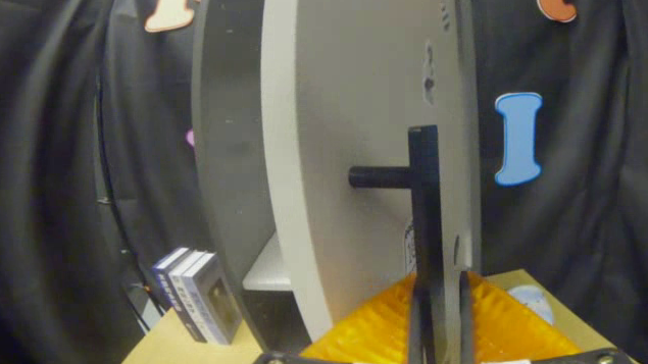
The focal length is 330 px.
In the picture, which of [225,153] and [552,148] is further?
[552,148]

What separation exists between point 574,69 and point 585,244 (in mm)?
750

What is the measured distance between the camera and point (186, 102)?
35.33 inches

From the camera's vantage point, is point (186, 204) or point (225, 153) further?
point (186, 204)

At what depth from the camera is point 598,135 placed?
2.683 feet

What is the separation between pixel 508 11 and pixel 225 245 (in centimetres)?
99.1

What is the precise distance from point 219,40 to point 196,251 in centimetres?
63.0

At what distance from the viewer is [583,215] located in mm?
910

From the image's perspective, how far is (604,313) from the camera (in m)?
0.96

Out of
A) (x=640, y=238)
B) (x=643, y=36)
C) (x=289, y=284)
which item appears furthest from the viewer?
(x=640, y=238)

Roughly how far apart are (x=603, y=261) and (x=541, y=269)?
1.050ft

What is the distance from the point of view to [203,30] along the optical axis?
0.43 meters

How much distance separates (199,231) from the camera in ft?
3.21

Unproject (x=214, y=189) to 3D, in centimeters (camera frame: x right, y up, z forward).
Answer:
(-16.9, -1.6, 49.4)

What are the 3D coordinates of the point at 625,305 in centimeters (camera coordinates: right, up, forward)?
(111.3, -64.7, 85.4)

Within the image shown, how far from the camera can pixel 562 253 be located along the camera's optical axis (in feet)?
3.16

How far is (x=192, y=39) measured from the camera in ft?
2.80

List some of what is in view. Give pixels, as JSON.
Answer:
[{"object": "white cabinet door", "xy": [355, 102]}]
